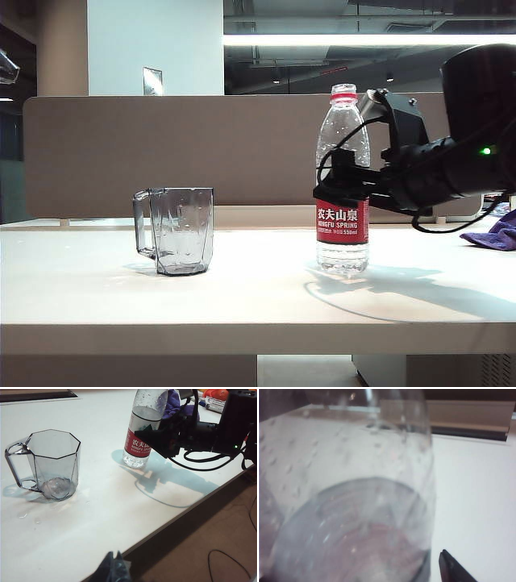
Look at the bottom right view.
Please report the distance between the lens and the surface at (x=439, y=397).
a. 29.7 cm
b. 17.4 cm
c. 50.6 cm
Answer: c. 50.6 cm
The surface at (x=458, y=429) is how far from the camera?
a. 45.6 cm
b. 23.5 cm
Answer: a. 45.6 cm
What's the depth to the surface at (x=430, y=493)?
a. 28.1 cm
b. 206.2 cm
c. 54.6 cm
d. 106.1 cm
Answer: a. 28.1 cm
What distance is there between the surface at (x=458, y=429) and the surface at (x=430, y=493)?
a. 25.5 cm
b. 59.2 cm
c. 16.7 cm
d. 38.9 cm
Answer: a. 25.5 cm
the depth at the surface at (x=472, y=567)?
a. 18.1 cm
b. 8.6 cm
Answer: a. 18.1 cm
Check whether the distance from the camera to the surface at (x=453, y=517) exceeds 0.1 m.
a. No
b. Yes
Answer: b. Yes
